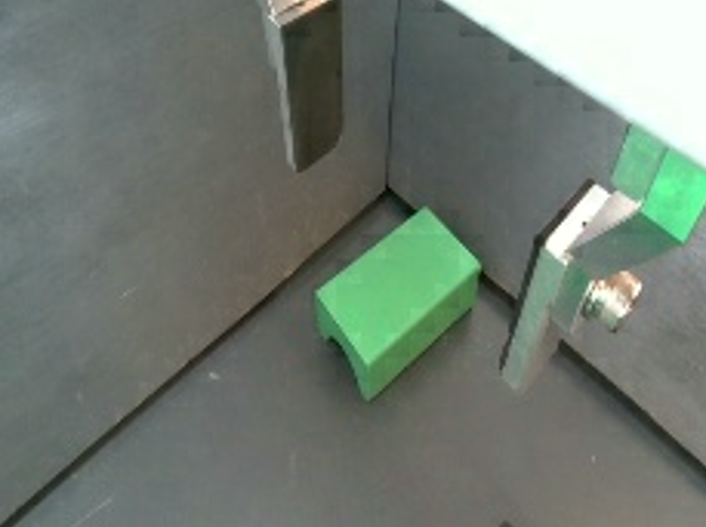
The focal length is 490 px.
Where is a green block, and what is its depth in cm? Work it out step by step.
Location: (417, 281)
Edge pixels: (344, 345), (458, 242)
Apparent span = sqrt((458 - 344)^2 + (345 - 242)^2) = 154 px
Physical span: about 10.1 cm
Distance from the camera = focal length * physical span / apparent span = 490 * 10.1 / 154 = 32.1 cm
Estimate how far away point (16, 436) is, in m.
0.28
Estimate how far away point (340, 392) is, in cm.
32.8
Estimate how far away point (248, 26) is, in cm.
34.1
